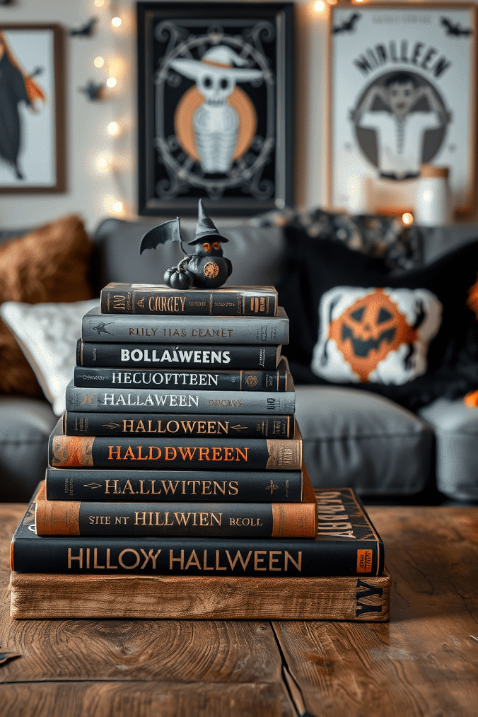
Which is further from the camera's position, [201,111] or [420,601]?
[201,111]

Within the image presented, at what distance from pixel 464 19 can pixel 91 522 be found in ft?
8.83

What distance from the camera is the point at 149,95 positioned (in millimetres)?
2907

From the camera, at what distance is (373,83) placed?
2.96m

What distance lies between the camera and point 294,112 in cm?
294

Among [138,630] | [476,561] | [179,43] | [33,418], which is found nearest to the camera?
[138,630]

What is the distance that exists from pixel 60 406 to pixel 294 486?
3.79 ft

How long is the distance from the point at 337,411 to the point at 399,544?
2.65 ft

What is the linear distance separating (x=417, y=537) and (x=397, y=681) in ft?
1.26

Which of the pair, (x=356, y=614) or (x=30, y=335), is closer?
(x=356, y=614)

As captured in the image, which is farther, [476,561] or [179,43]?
[179,43]

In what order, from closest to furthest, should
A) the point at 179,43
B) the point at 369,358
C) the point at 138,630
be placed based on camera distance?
the point at 138,630
the point at 369,358
the point at 179,43

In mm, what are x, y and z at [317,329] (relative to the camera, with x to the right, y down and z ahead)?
(210, -76, 2260)

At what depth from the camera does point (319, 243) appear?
231 centimetres

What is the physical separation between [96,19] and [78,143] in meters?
0.42

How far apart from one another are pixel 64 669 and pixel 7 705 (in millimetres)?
64

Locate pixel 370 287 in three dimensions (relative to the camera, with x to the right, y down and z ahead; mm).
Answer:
(345, -186, 2216)

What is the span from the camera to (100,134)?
293 cm

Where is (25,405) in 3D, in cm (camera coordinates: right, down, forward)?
(-49, 11, 191)

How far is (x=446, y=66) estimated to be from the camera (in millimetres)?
2959

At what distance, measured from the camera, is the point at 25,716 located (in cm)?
61

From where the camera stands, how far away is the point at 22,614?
783 millimetres

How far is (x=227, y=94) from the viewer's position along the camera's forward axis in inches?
116
